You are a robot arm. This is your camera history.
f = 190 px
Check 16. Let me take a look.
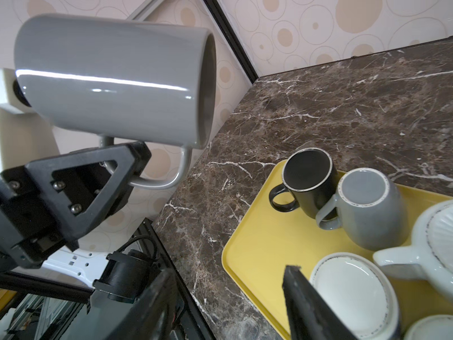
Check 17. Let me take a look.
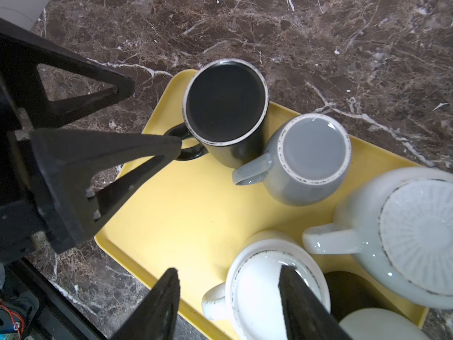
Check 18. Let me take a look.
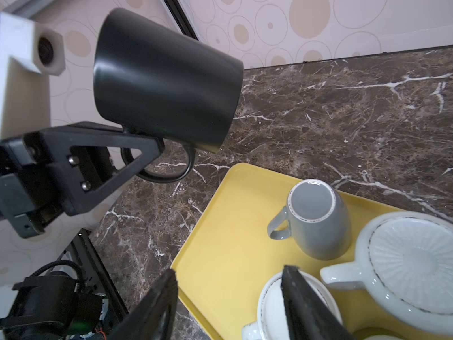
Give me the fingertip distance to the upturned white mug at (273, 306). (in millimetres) 143 millimeters
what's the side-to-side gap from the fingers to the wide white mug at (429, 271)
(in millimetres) Right by 168 millimeters
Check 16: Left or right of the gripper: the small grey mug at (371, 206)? Right
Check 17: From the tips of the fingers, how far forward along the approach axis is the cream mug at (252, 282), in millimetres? 36 millimeters
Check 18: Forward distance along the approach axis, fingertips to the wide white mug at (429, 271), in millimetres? 42 millimeters
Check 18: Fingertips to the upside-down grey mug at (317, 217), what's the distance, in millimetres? 147 millimeters
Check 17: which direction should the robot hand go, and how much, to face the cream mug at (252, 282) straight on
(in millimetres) Right by 19 millimeters / down by 58 millimeters
